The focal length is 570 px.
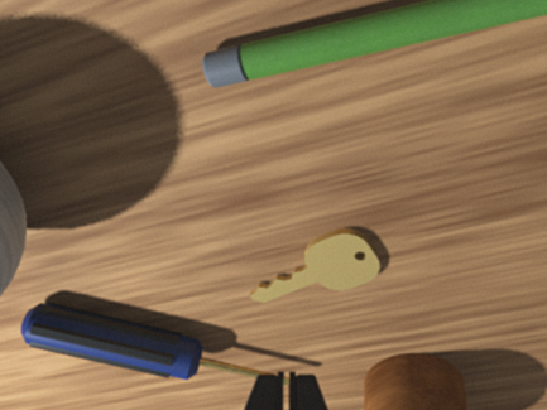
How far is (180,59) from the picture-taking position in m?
0.166

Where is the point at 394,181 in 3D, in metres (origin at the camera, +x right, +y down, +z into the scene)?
(0.039, -0.008, 0.179)

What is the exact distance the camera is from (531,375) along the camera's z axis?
0.223 meters

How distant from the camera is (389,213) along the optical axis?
0.187 m

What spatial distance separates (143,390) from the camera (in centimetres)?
26.1

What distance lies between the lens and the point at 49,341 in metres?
0.222

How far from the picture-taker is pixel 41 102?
18.0 centimetres

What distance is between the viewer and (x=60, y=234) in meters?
0.212

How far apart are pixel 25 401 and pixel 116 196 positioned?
139 mm

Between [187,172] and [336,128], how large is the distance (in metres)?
0.051

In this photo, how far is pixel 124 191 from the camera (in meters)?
0.196

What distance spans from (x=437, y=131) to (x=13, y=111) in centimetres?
13.1

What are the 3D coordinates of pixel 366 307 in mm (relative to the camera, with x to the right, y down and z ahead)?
(35, 38, 213)
